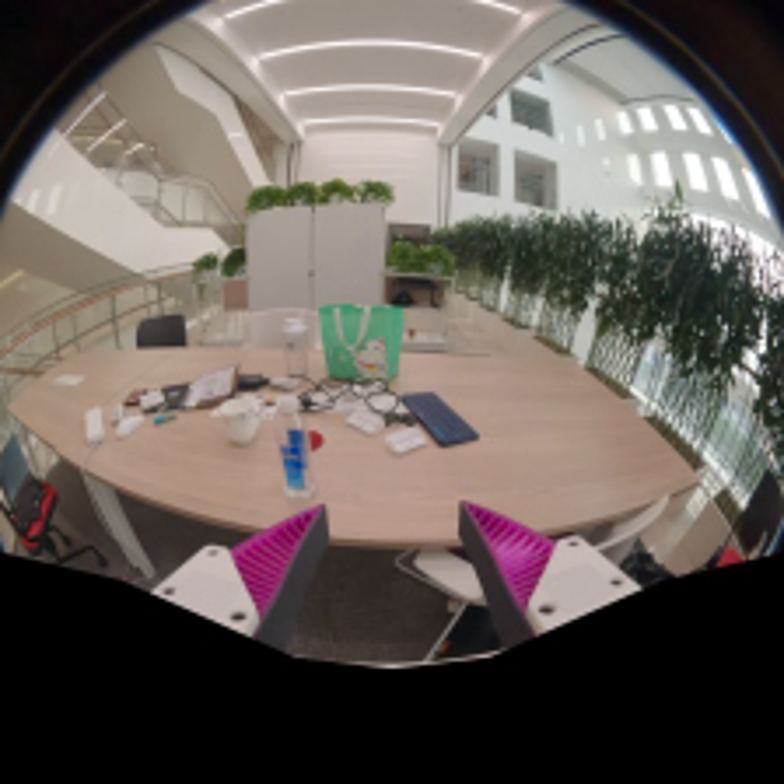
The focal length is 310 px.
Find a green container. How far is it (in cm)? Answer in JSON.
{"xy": [362, 341], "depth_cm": 102.0}
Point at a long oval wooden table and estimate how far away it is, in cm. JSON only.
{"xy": [526, 449], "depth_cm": 74.9}
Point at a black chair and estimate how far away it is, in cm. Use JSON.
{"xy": [159, 334], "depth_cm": 169.0}
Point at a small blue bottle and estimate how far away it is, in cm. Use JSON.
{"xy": [299, 456], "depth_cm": 52.4}
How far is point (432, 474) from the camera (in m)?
0.66
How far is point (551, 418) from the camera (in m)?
0.91
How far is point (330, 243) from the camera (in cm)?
305.3
